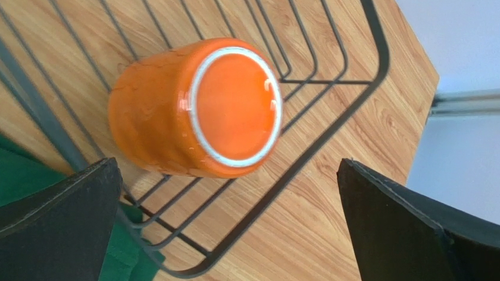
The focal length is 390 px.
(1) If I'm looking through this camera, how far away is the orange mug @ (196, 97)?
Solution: 20.4 cm
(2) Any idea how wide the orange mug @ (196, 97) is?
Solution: 7.4 cm
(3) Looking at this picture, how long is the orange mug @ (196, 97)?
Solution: 11.4 cm
